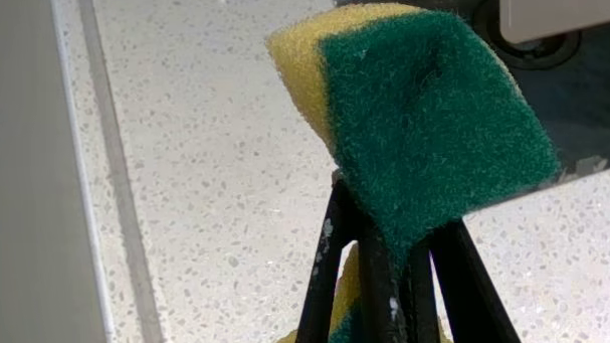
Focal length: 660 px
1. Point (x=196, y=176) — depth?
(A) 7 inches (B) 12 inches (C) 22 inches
B
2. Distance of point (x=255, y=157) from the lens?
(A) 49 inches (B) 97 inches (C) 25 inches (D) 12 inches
D
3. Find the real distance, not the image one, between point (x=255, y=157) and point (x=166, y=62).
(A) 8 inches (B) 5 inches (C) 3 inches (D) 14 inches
C
